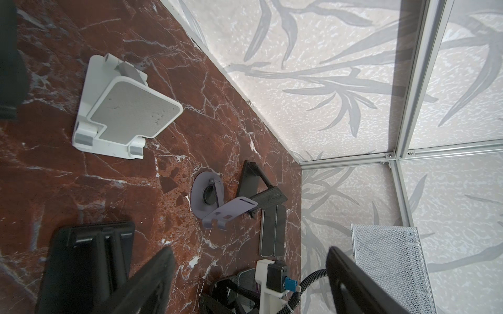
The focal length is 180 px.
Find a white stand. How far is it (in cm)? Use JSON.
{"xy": [126, 112], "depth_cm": 17.5}
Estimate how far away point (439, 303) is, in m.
0.526
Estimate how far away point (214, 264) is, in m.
0.332
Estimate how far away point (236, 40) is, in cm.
38.9
